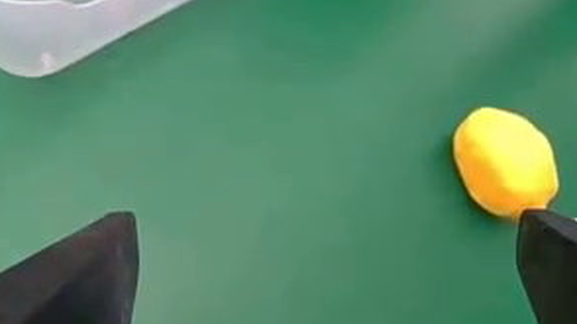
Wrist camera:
Q: Depth to point 513,152, please.
A: 363 mm
Q: what is distance between point 26,71 and point 513,152
A: 269 mm
Q: What is the depth value of point 314,67?
A: 392 mm
Q: Measure how far point 548,158 and point 314,67 are from each other.
A: 146 mm
